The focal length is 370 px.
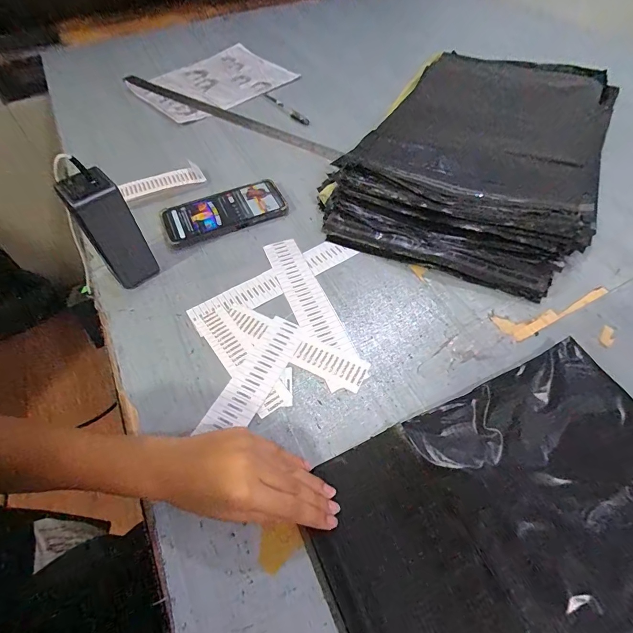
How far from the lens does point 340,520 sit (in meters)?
0.309

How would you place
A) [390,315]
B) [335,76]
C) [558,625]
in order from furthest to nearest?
[335,76] > [390,315] > [558,625]

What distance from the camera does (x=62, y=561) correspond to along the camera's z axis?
0.424 meters

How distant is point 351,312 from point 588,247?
0.321 meters

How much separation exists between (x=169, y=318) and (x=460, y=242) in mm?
361

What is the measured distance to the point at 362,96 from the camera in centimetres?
151.4

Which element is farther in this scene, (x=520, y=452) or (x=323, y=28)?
(x=323, y=28)

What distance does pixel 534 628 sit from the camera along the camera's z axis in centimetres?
26.0

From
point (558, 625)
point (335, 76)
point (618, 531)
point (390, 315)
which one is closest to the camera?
point (558, 625)

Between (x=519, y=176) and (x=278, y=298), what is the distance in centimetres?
35.6

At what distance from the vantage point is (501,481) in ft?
1.018

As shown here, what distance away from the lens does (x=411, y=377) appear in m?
0.387

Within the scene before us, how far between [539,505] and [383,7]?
1569 millimetres

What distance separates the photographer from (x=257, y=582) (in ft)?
0.946

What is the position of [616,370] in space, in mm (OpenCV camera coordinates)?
(313, 57, 391)

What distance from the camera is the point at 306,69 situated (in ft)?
4.424

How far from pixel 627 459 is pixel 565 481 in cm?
5.7

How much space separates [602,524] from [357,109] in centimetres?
162.0

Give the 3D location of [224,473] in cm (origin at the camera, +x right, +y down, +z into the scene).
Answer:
(-6.9, 11.7, 27.9)

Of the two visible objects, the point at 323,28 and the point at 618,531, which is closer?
the point at 618,531

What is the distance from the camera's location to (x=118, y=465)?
30.0 centimetres

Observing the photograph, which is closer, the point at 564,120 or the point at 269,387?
the point at 269,387

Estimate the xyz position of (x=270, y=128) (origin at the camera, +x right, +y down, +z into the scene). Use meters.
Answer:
(-0.087, -0.356, 0.710)
